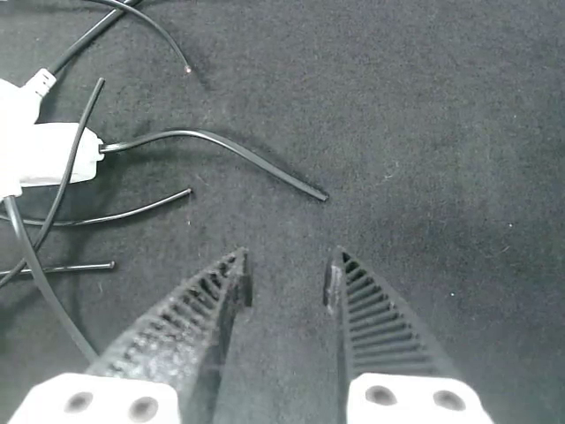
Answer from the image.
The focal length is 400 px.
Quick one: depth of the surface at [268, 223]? 20.4 cm
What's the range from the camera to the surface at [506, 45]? 20.5 cm
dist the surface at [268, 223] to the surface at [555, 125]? 14.7 cm
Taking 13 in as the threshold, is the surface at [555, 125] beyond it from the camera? No
